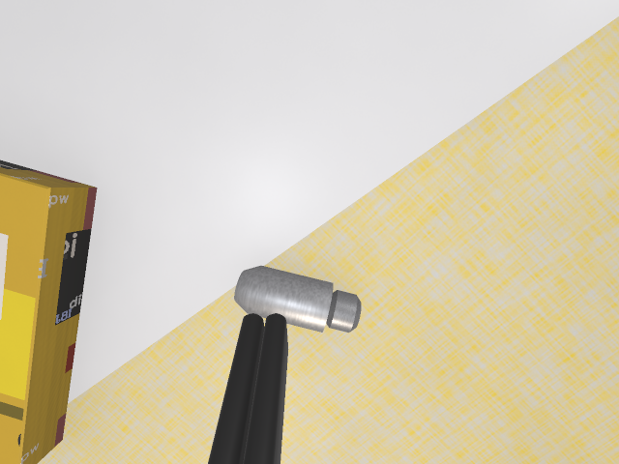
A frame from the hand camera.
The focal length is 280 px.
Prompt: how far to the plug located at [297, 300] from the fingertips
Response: 2.0 centimetres

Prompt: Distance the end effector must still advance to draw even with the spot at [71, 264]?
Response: 4.0 centimetres

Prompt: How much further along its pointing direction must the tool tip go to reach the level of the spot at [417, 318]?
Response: 2.7 centimetres

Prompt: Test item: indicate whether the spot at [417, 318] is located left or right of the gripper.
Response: right

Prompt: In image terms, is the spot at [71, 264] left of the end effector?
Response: yes

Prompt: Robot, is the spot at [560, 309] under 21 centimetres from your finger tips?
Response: yes

